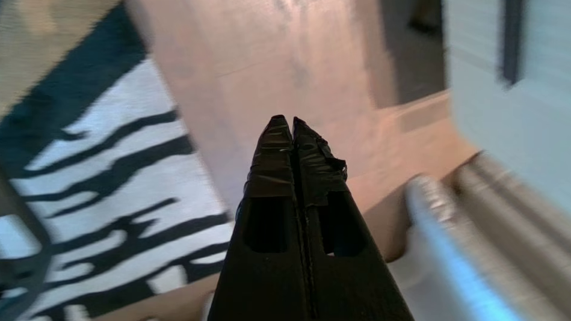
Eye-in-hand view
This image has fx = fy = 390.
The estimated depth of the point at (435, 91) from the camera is 0.788 meters.
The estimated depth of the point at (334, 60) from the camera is 0.700 meters.
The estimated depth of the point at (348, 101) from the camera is 0.749 meters.
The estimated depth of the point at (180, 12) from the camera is 0.589 meters.
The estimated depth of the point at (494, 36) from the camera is 0.482 meters.
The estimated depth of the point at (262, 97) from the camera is 0.698 meters.
